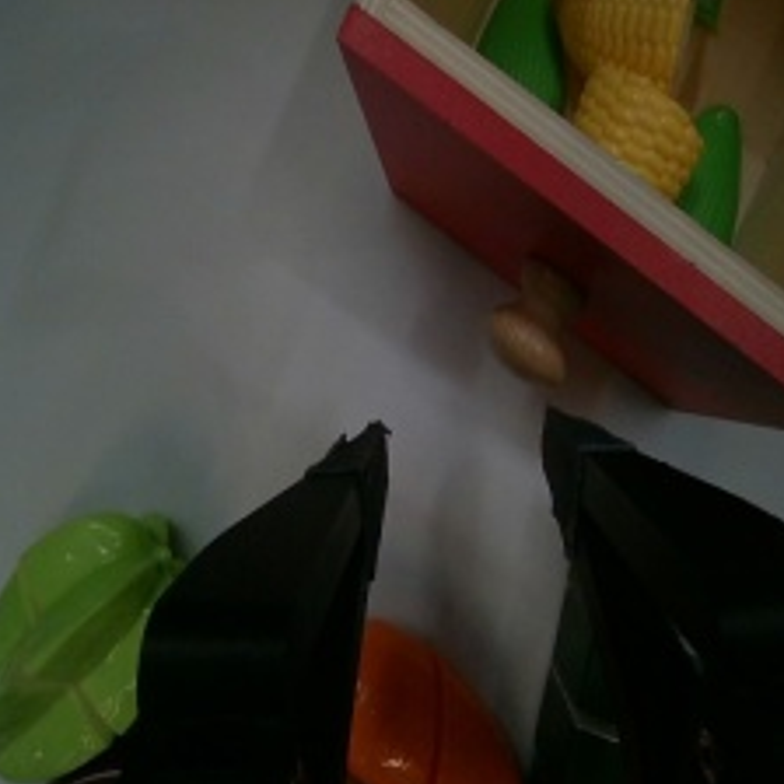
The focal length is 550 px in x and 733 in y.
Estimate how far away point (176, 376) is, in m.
0.17
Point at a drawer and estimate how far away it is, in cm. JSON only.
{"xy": [778, 327], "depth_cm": 9.8}
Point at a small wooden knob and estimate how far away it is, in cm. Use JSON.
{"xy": [526, 334], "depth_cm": 13.1}
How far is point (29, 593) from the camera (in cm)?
15.0
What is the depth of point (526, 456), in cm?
17.3
